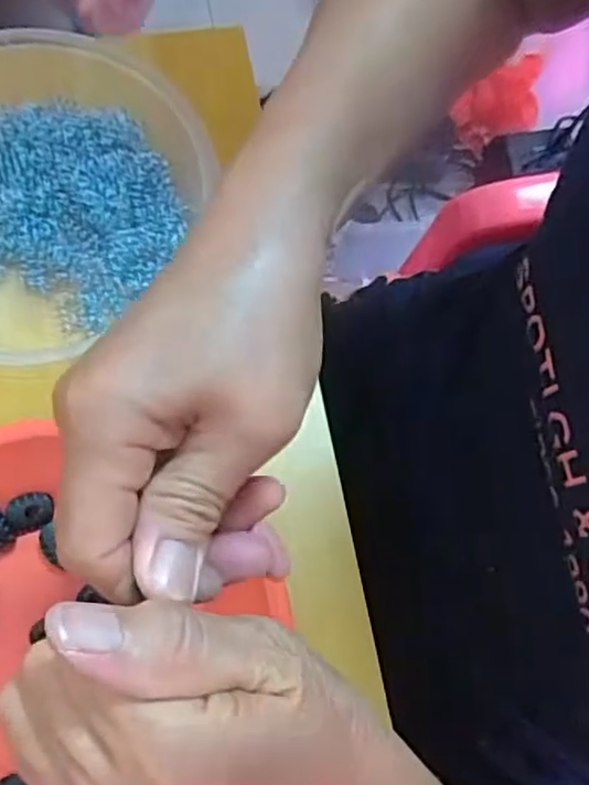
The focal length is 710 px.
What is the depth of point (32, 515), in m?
0.327
